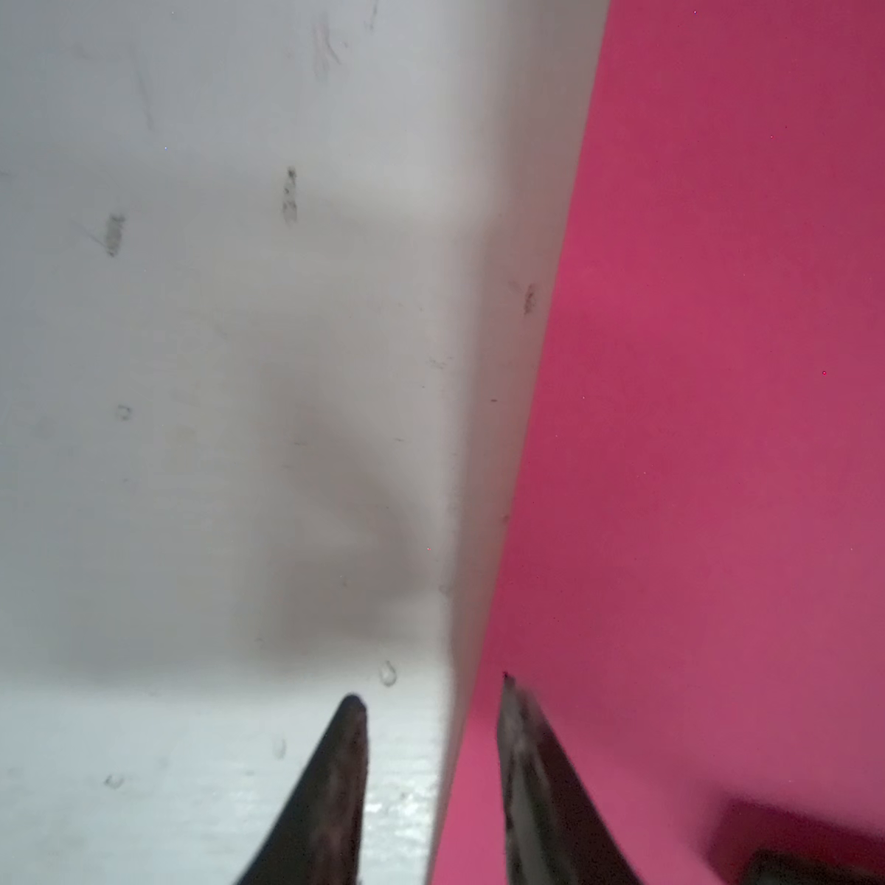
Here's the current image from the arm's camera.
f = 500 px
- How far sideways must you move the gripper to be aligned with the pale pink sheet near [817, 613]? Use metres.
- Roughly 0.086 m to the right.
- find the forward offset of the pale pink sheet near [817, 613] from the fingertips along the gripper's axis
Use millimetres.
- That'd be 20 mm.
